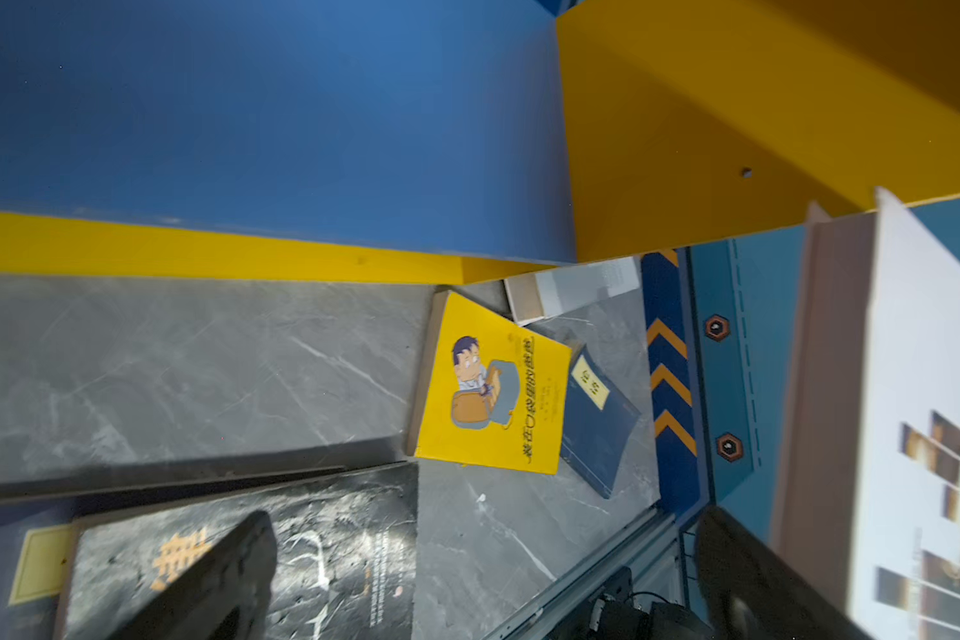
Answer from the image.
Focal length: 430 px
- What is the lateral distance, with direction, from the gripper tips to the white book located at (x=936, y=494)?
A. right by 0.171 m
B. left by 0.171 m
- A. right by 0.171 m
- Compute the distance along the gripper's forward axis from the finger tips to the yellow cartoon book located at (x=493, y=381).
A. 0.571 m
B. 0.163 m
C. 0.305 m
D. 1.070 m
- C. 0.305 m
- Looking down the gripper's axis, how far ahead of the tips is the white book located at (x=936, y=494)?
A. 0.050 m
B. 0.023 m
C. 0.109 m
- A. 0.050 m
- Q: lateral offset of the yellow cartoon book located at (x=493, y=381) from the end effector's fingertips.
- right by 0.010 m
